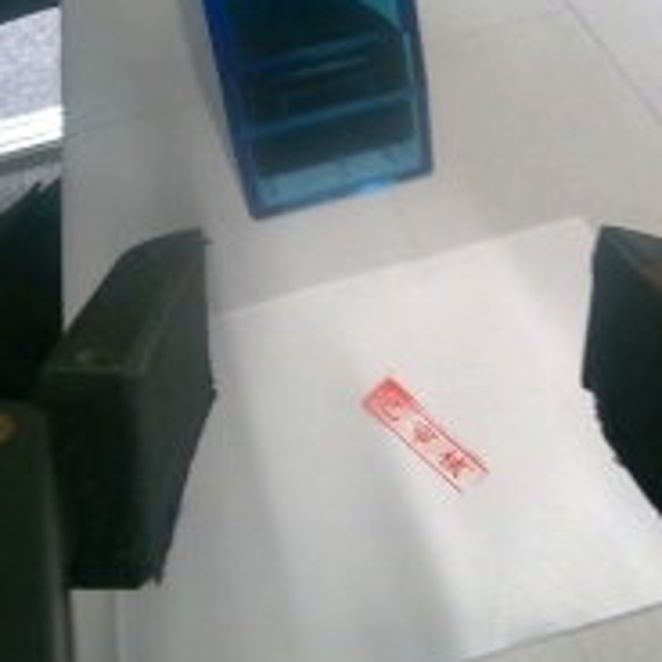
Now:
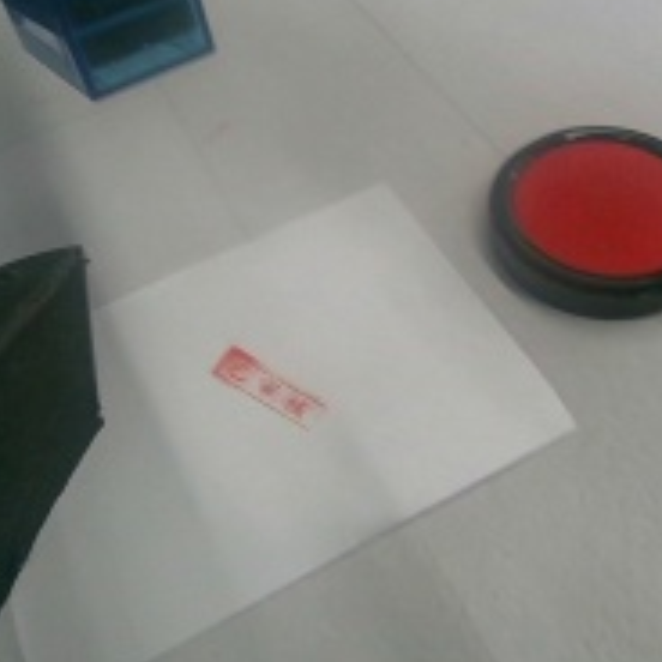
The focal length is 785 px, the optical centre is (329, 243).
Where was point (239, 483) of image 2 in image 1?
[377, 540]
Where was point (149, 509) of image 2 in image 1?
[274, 546]
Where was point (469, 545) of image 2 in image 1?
out of view
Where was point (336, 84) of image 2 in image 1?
[538, 92]
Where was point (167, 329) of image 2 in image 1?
[318, 342]
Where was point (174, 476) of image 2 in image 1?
[306, 514]
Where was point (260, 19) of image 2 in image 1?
[459, 7]
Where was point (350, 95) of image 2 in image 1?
[553, 107]
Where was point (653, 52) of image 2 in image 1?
out of view
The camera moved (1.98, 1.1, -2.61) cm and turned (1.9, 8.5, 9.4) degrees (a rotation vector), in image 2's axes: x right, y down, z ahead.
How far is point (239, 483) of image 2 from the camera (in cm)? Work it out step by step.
Same point in image 1: (377, 540)
Lens distortion: small
Corrected for the turn = (377, 540) rotated by (-1.9, -8.5, -9.4) degrees = (311, 567)
Disparity in y = 567 - 483 = 84 px
Pixels from centre = 567 - 243 = 324 px
Depth = (focal length * move down - pixels from centre * move ahead) / disparity = (785 * 1.1 - 324 * (-2.61)) / 84 = (863.5 - (-845.64)) / 84 = 1709.14 / 84 = 20.3 cm
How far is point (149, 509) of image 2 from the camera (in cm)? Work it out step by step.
Same point in image 1: (274, 546)
Lens distortion: small
Corrected for the turn = (274, 546) rotated by (-1.9, -8.5, -9.4) degrees = (208, 597)
Disparity in y = 597 - 509 = 88 px
Pixels from centre = 597 - 243 = 354 px
Depth = (focal length * move down - pixels from centre * move ahead) / disparity = (785 * 1.1 - 354 * (-2.61)) / 88 = (863.5 - (-923.94)) / 88 = 1787.44 / 88 = 20.3 cm
